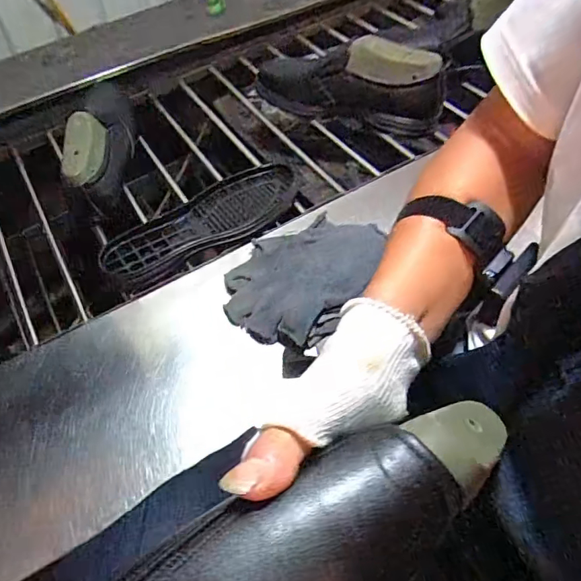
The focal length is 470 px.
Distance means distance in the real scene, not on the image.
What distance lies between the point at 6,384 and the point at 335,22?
894 millimetres

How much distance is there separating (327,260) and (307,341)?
0.098 metres

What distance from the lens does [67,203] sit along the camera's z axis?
2.894 feet

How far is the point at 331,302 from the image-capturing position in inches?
19.39

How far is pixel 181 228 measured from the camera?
0.629 meters

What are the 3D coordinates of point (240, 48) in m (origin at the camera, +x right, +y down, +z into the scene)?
(-0.100, -0.453, 0.902)

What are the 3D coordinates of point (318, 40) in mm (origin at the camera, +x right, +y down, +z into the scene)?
(48, -490, 965)

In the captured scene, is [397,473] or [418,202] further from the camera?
[418,202]

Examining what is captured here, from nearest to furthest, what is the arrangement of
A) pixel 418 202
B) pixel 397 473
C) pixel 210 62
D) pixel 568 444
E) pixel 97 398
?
pixel 397 473 → pixel 568 444 → pixel 418 202 → pixel 97 398 → pixel 210 62

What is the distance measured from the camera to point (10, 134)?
75.3 centimetres

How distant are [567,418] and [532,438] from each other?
0.029 meters

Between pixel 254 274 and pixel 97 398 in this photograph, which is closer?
pixel 97 398

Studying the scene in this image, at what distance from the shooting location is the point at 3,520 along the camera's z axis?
1.255ft

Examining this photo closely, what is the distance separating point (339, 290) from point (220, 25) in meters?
0.687

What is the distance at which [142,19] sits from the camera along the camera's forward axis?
2.895ft

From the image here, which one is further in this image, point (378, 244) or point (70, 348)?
point (378, 244)

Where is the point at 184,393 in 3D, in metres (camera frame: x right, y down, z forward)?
(-0.111, 0.107, 0.469)

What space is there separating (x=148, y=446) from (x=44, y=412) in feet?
0.376

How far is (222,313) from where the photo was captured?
52.5cm

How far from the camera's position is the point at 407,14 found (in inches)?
40.61

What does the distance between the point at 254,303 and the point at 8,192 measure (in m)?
0.583

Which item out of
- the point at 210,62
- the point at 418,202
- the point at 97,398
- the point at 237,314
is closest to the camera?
the point at 418,202

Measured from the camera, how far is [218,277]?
1.825 ft
